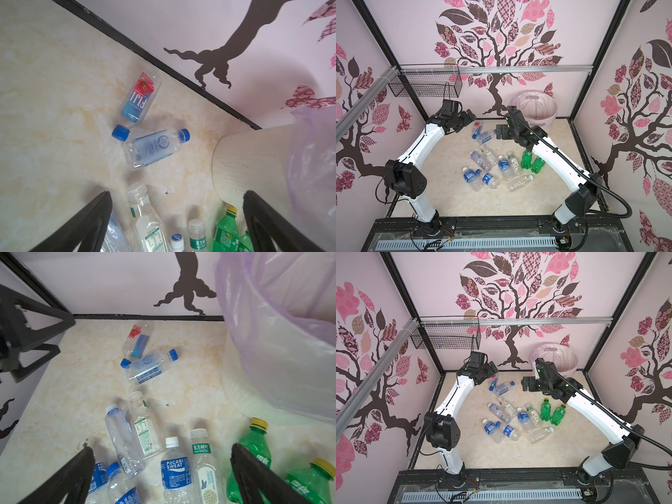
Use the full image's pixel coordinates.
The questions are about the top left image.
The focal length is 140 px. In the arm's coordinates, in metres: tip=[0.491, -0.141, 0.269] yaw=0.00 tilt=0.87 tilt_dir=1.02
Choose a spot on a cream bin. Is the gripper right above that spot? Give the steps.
Cream bin: at (249, 163)
Where the gripper would land: (112, 170)
Offset right in the picture ≈ 0.284 m
Offset up in the picture ≈ 0.011 m
Picture right, in the arm's axes = (cos(yaw), sin(yaw)) = (cos(0.00), sin(0.00)) = (1.000, 0.000)
Picture up, in the arm's axes = (-sin(yaw), cos(yaw)) = (0.000, 1.000)
Move = offset right × picture right + offset up × picture up = 0.284 × (1.000, 0.000) + 0.011 × (0.000, 1.000) = (0.284, 0.011) m
Target = tip + move = (0.491, -0.141) + (0.284, 0.011) = (0.775, -0.130) m
Distance to move = √(0.284² + 0.011²) = 0.284 m
Lined up (within 0.02 m)? 0.284 ≥ 0.02, so no
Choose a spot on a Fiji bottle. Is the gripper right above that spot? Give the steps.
Fiji bottle: at (139, 100)
Where the gripper would land: (112, 170)
Offset right in the picture ≈ 0.031 m
Offset up in the picture ≈ 0.135 m
Picture right, in the arm's axes = (cos(yaw), sin(yaw)) = (cos(0.00), sin(0.00)) = (1.000, 0.000)
Picture up, in the arm's axes = (-sin(yaw), cos(yaw)) = (0.000, 1.000)
Move = offset right × picture right + offset up × picture up = 0.031 × (1.000, 0.000) + 0.135 × (0.000, 1.000) = (0.031, 0.135) m
Target = tip + move = (0.491, -0.141) + (0.031, 0.135) = (0.522, -0.006) m
Distance to move = √(0.031² + 0.135²) = 0.139 m
Lined up (within 0.02 m)? 0.139 ≥ 0.02, so no
